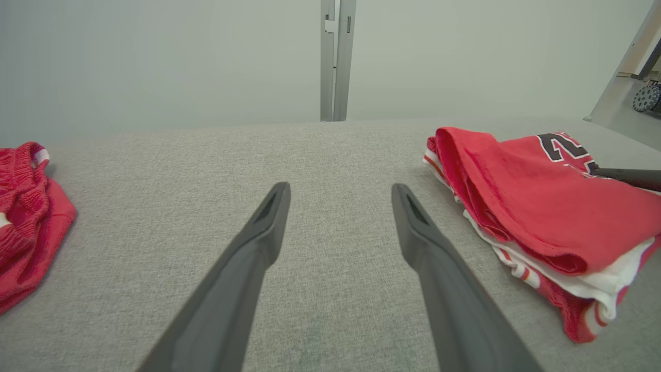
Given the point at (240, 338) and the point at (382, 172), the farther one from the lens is the point at (382, 172).
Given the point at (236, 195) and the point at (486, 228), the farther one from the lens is the point at (236, 195).
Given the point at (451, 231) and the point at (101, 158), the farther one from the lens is the point at (101, 158).
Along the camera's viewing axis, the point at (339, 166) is 291 mm out.
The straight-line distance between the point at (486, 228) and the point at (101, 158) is 425 mm.
